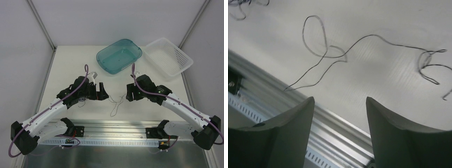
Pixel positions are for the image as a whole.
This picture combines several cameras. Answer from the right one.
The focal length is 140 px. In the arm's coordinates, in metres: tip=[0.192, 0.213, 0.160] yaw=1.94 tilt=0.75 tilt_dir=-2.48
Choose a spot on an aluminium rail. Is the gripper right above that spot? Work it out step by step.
Aluminium rail: pixel (333, 130)
Where the gripper would land: (358, 82)
Gap right in the image ≈ -0.058 m
Gap up in the image ≈ -0.120 m
Image right, in the arm's axes = (cos(yaw), sin(yaw)) = (cos(1.94), sin(1.94)) = (-0.361, 0.933)
Image up, in the arm's axes = (-sin(yaw), cos(yaw)) = (-0.933, -0.361)
Move = gap right * image right + gap up * image up = -0.058 * (-0.361, 0.933) + (-0.120) * (-0.933, -0.361) = (0.133, -0.011) m
Target = tip + move = (0.192, 0.213) + (0.133, -0.011) = (0.325, 0.202) m
Length of the move = sqrt(0.133^2 + (-0.011)^2) = 0.133 m
Lined up (within 0.02 m)? 0.133 >= 0.02, so no
